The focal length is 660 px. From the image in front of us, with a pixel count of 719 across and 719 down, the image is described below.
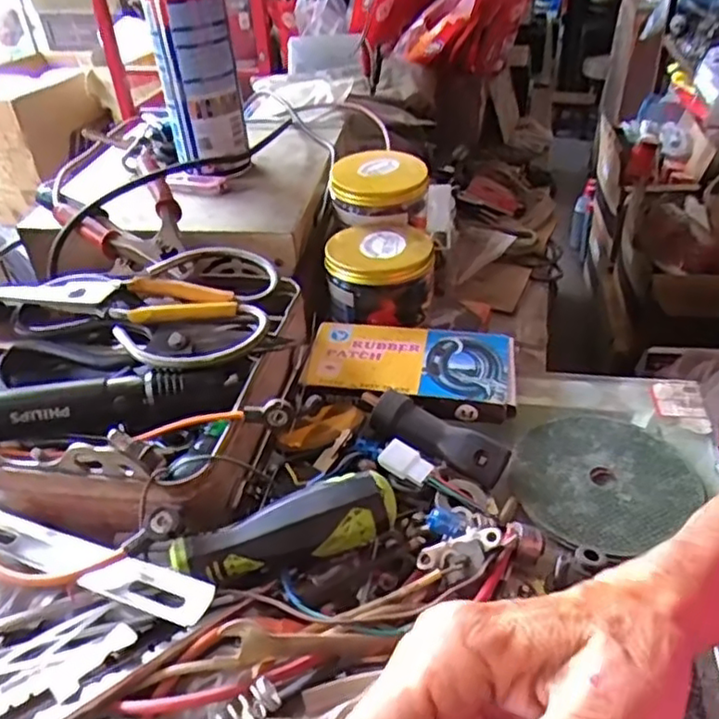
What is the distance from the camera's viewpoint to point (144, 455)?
341mm

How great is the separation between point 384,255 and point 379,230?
0.045m

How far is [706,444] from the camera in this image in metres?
0.411

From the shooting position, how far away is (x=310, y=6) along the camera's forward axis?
109.2 centimetres

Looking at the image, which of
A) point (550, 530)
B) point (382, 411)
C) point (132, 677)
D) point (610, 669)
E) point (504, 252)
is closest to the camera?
point (610, 669)

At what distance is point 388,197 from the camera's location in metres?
0.544

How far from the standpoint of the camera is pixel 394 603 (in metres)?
0.301

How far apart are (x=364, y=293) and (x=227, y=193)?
0.585 ft

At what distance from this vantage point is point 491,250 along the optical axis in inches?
31.48

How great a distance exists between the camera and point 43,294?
42.5 centimetres

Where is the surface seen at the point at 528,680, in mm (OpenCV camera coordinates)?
(46, 88, 181)

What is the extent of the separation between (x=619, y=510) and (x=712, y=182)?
76.84 inches

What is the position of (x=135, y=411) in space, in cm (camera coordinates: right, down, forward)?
(-12.6, 2.9, 37.2)

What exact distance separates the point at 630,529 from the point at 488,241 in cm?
50.5

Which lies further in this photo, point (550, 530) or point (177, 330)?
point (177, 330)

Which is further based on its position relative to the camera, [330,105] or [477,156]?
[477,156]

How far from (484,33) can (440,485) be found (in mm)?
905

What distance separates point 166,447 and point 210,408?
1.27 inches

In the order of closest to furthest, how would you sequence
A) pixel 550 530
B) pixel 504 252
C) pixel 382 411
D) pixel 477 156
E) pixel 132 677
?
pixel 132 677, pixel 550 530, pixel 382 411, pixel 504 252, pixel 477 156

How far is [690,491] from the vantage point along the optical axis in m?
0.374

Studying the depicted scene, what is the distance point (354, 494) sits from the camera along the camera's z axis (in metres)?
0.314

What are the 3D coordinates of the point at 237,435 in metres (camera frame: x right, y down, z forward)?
(-0.066, 0.042, 0.360)

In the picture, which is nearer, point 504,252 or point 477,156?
point 504,252
